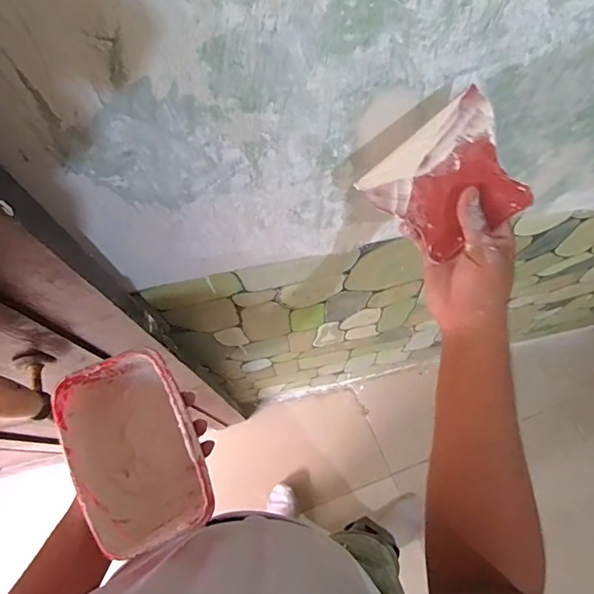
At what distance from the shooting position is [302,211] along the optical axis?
1.734 feet

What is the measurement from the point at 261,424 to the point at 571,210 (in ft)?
3.67

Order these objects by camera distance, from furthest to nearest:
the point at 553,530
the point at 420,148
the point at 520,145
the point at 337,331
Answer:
the point at 553,530, the point at 337,331, the point at 520,145, the point at 420,148

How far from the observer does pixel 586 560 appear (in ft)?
4.40

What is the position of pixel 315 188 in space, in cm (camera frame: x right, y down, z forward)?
(2.0, -11.6, 49.2)

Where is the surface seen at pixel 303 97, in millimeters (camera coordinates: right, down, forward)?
(5, -160, 369)

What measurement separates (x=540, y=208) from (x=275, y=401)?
1068mm

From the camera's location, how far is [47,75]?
0.30m

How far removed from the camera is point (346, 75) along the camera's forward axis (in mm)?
359

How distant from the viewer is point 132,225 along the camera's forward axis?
486 mm

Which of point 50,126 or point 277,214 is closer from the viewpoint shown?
point 50,126

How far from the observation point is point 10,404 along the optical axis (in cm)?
44.6

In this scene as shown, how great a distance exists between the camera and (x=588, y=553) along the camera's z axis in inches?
53.00

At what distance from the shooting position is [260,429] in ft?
4.92

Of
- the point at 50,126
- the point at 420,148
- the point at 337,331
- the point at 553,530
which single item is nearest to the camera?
the point at 50,126

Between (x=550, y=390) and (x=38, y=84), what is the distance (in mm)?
1639

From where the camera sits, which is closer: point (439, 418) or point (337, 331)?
point (439, 418)

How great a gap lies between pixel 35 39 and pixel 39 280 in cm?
18.0

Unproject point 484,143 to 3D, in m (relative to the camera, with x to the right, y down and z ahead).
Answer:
(0.151, -0.123, 0.368)

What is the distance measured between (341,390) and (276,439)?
0.27m

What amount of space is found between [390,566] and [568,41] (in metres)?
0.73

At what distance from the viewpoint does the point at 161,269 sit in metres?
0.58

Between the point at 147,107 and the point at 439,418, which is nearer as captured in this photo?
the point at 147,107
